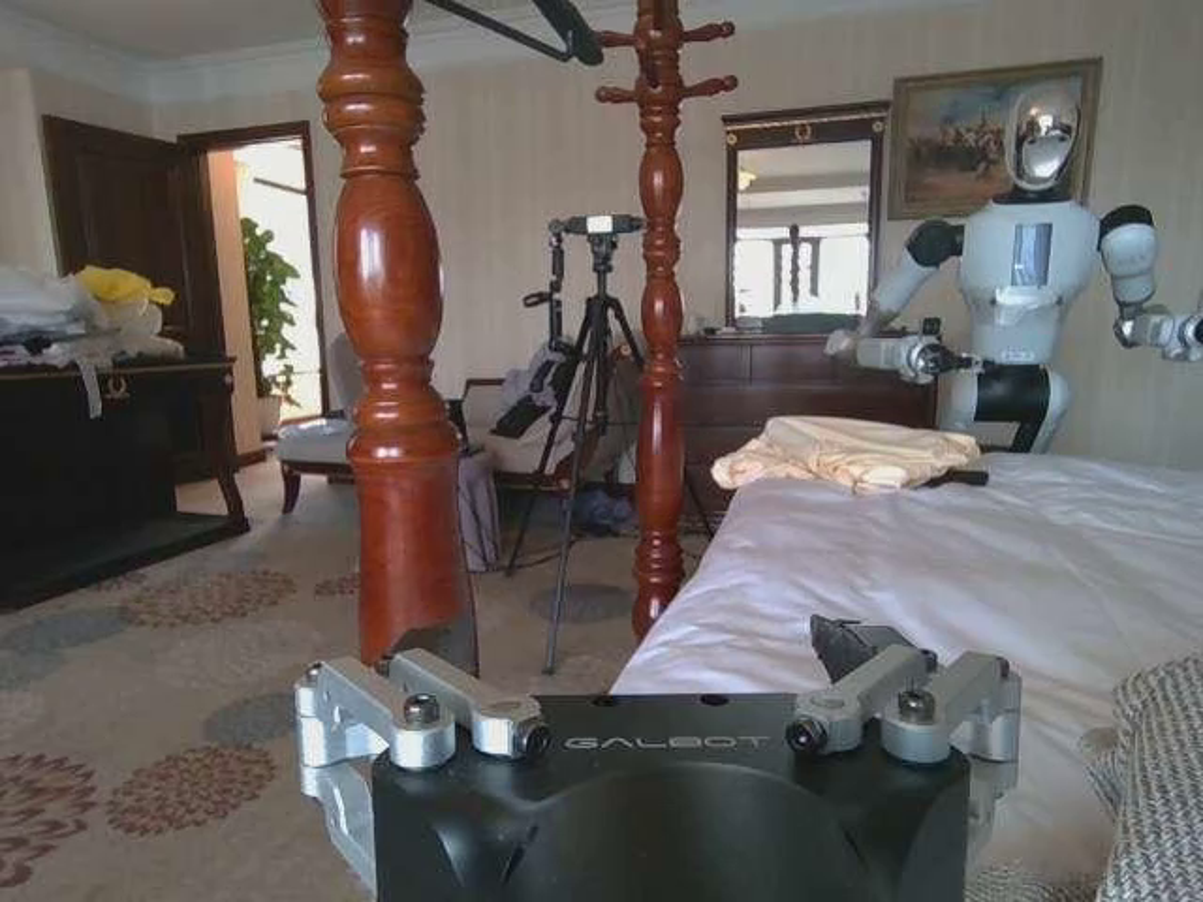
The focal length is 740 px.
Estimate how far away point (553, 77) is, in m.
3.723
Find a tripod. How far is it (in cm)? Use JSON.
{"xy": [594, 342], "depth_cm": 226.7}
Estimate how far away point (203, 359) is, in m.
3.193
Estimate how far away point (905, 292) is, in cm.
188.3
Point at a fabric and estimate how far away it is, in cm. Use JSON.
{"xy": [861, 455], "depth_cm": 139.1}
